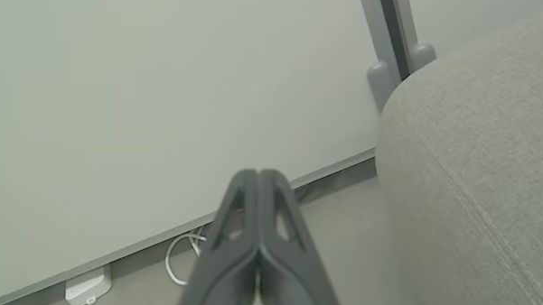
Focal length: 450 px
Which is more close to camera, the spot at pixel (51, 153) or the spot at pixel (497, 298)? Tell me briefly.
The spot at pixel (497, 298) is nearer the lens.

distance camera the spot at pixel (515, 57)
Tell me briefly.
I'd say 15.4 inches.

The spot at pixel (388, 61) or the spot at pixel (109, 275): which one is farther away from the camera? Tell me briefly.
The spot at pixel (109, 275) is more distant.

Tell me if the spot at pixel (59, 171) is nearer to the camera than 65 inches.
Yes

Estimate the camera's range to the spot at pixel (40, 34). Tell me briefly.
The depth is 26.8 inches.

